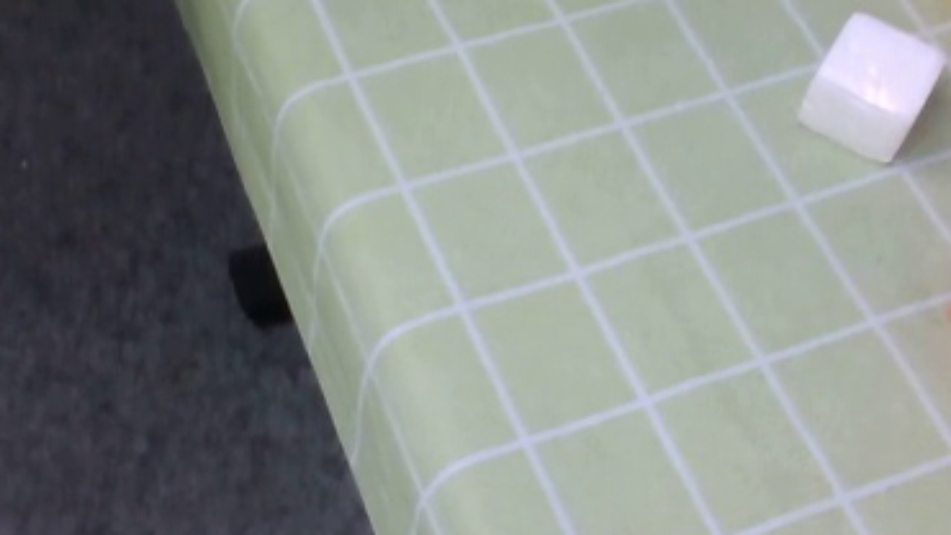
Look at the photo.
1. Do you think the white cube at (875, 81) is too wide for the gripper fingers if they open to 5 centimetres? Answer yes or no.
No.
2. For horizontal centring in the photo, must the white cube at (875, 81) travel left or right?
Left.
